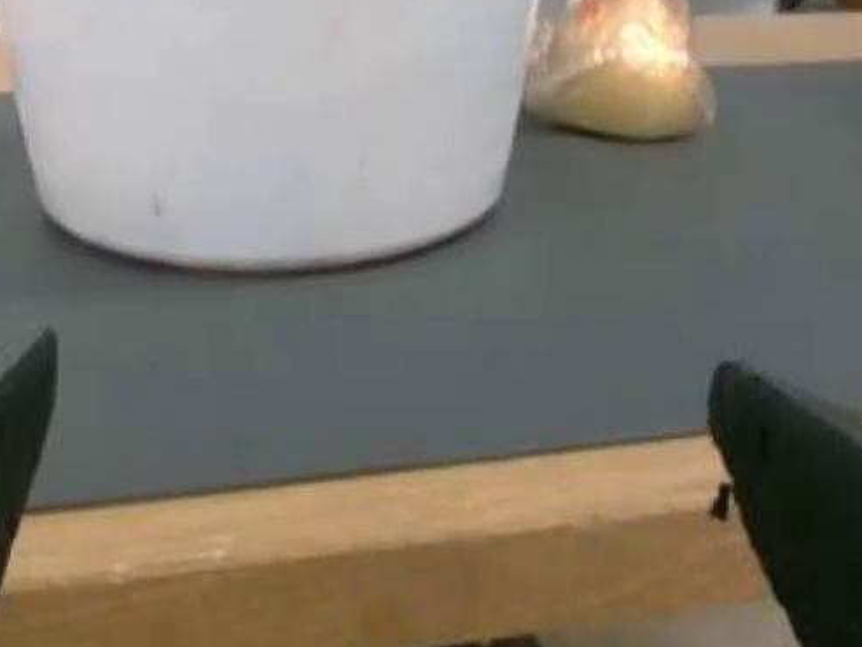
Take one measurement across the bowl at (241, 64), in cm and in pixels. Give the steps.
Real span ≈ 18.7 cm
Edge pixels: (15, 89), (530, 33)
Span in the image = √((530 - 15)² + (89 - 33)²) = 518 px
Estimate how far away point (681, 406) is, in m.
0.232
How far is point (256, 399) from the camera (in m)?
0.235
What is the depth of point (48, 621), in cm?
18.2
